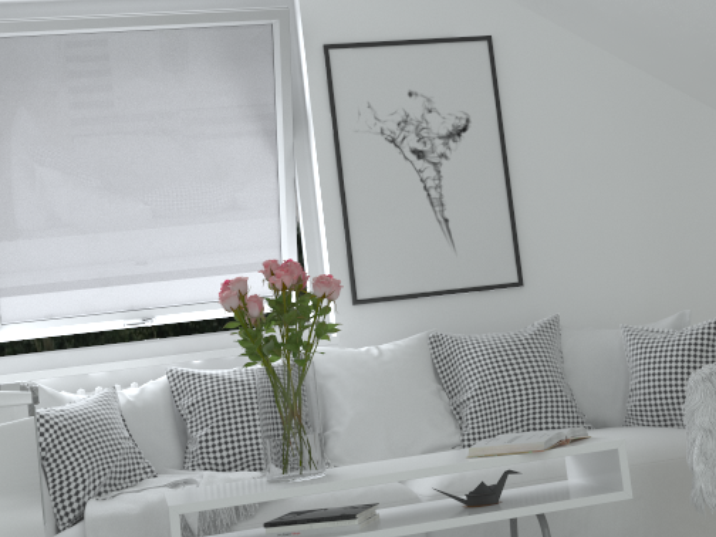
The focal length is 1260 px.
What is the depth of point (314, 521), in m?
3.37
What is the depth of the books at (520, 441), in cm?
349.1
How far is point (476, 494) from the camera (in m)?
3.44
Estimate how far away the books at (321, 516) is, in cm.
338.1
